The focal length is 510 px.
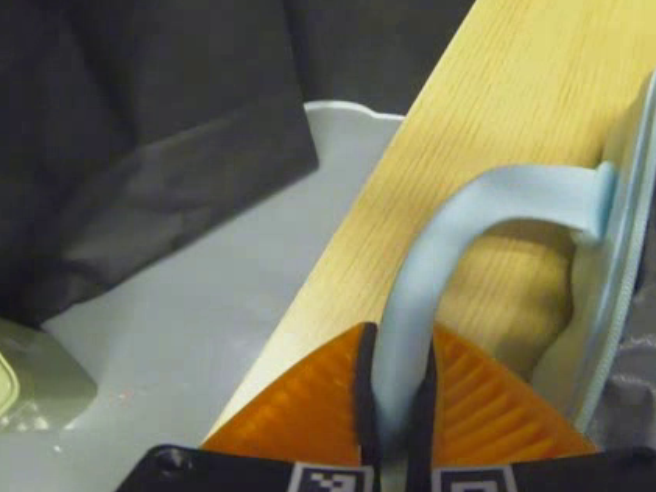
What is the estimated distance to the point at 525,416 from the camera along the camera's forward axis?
0.321 ft

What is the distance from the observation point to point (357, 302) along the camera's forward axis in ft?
0.68

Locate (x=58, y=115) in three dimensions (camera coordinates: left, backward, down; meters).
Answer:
(0.326, -0.514, -0.150)

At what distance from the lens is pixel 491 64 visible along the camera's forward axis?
9.57 inches

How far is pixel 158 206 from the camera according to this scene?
776mm

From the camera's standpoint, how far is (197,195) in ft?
2.63

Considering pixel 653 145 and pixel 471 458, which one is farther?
pixel 653 145

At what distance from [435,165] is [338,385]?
0.477 feet

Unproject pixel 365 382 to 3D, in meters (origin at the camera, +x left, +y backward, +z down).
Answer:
(-0.008, -0.117, 0.038)

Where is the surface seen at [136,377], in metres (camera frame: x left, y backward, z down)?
(0.317, -0.764, 0.260)

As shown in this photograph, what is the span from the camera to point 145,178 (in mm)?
740

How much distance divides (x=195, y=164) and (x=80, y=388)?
46.5cm

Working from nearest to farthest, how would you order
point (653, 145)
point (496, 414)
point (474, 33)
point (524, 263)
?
point (496, 414) < point (653, 145) < point (524, 263) < point (474, 33)

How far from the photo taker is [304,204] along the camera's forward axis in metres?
0.86

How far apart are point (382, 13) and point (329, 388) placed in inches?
27.47

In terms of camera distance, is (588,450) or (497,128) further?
(497,128)

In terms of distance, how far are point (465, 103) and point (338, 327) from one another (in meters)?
0.14

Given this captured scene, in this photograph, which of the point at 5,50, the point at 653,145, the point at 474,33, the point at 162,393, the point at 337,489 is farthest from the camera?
the point at 162,393

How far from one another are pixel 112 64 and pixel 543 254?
540 millimetres

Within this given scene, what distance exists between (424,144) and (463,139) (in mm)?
20

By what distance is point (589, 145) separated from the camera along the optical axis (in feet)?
0.74

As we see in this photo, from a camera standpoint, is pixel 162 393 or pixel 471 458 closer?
pixel 471 458

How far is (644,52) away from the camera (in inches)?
9.45
